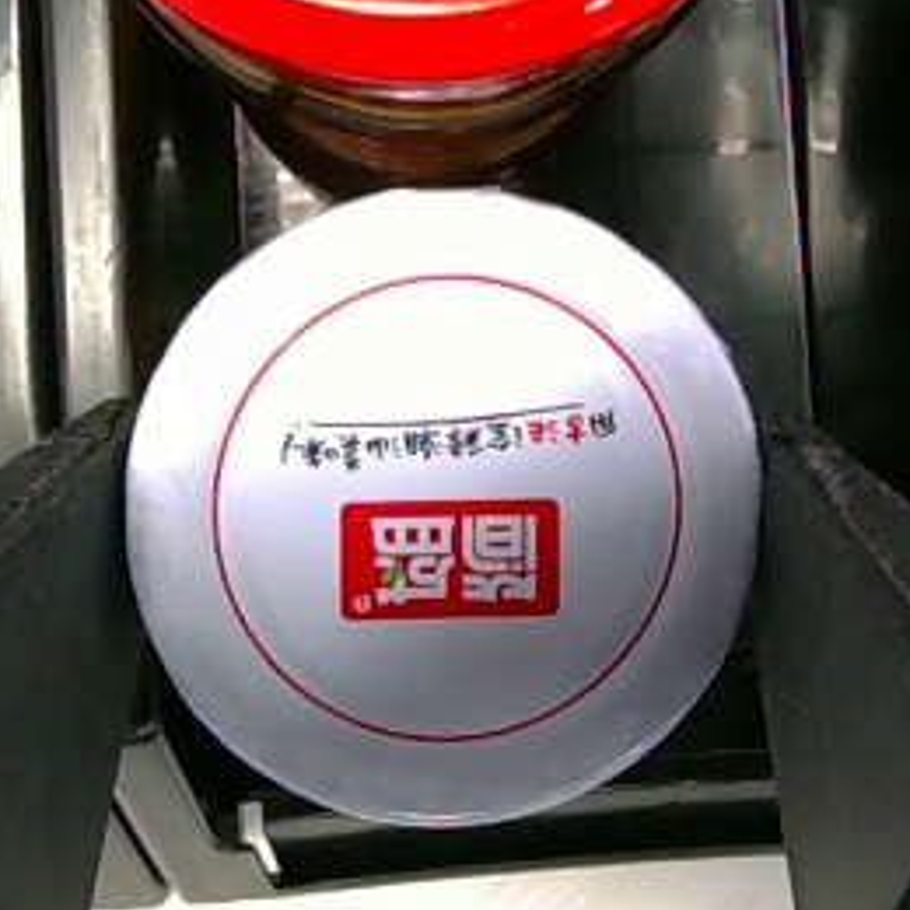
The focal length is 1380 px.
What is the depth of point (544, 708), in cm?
11.6
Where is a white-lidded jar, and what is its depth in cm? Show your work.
Pixel: (446, 474)
Opposite edges: (127, 509), (757, 509)
Size in the image = 757 − 127 = 630 px
True size ≈ 5.3 cm
Depth = focal length × true size / size in the image = 1380 × 5.3 / 630 = 11.6 cm
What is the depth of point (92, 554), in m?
0.099
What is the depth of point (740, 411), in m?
0.118
